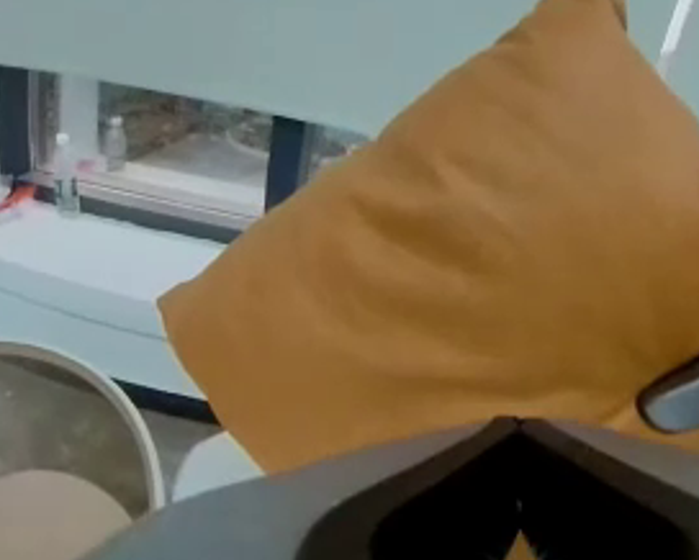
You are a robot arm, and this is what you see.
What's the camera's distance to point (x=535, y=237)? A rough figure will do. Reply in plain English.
From the lens, point (x=535, y=237) is about 0.14 m away.

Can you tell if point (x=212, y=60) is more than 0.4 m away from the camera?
Yes.

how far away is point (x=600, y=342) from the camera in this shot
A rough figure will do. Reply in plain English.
The z-distance from the camera to point (x=600, y=342) is 0.15 m.

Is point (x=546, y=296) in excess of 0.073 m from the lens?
Yes.

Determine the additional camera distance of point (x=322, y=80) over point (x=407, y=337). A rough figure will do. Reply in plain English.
Taking point (x=407, y=337) as the reference, point (x=322, y=80) is farther away by 0.64 m.

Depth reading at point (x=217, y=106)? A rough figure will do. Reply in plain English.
Seen from the camera, point (x=217, y=106) lies at a depth of 1.08 m.

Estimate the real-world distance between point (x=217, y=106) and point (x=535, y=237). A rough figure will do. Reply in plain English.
The distance from point (x=217, y=106) to point (x=535, y=237) is 1.13 m.

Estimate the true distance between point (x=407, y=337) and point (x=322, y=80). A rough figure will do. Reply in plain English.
distance from point (x=407, y=337) to point (x=322, y=80) is roughly 0.79 m

